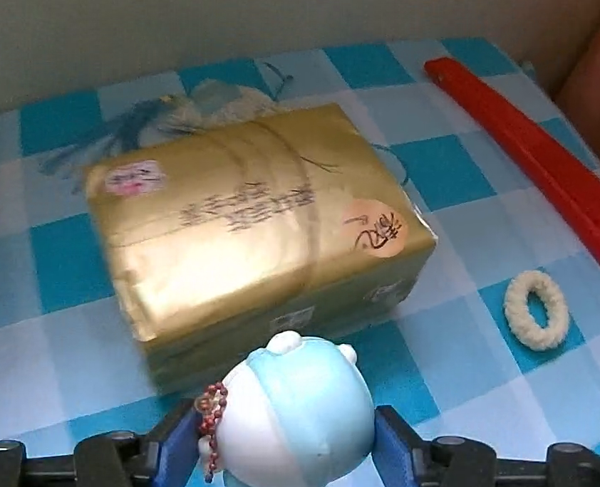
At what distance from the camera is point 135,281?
0.636 ft

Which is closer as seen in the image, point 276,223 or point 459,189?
point 276,223

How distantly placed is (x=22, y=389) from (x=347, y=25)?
337mm

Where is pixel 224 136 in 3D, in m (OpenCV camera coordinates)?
(-0.034, -0.050, 0.241)

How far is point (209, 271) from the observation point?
200mm

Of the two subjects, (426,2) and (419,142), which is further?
(426,2)

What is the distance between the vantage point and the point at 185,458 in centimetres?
11.1

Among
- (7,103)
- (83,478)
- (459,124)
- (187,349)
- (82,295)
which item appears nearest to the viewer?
(83,478)

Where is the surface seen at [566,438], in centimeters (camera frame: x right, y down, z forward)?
(14.6, 10.3, 24.8)

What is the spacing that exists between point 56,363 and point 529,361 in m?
0.248

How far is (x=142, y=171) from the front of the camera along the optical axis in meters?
0.222

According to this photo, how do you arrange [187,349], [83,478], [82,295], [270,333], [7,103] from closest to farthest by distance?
1. [83,478]
2. [187,349]
3. [270,333]
4. [82,295]
5. [7,103]

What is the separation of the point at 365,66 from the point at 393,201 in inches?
7.69

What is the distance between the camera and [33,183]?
28.4 centimetres

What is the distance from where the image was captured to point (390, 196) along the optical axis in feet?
0.769

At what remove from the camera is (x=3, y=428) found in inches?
8.09

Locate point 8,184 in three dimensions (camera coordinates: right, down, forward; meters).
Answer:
(-0.173, -0.038, 0.281)

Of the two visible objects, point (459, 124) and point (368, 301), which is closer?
point (368, 301)

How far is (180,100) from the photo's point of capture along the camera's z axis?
32.9cm

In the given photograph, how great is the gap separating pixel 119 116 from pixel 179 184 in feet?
0.444

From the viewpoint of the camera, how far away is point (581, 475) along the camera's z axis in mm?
78

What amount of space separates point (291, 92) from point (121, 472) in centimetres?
31.4

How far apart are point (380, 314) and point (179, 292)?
114mm
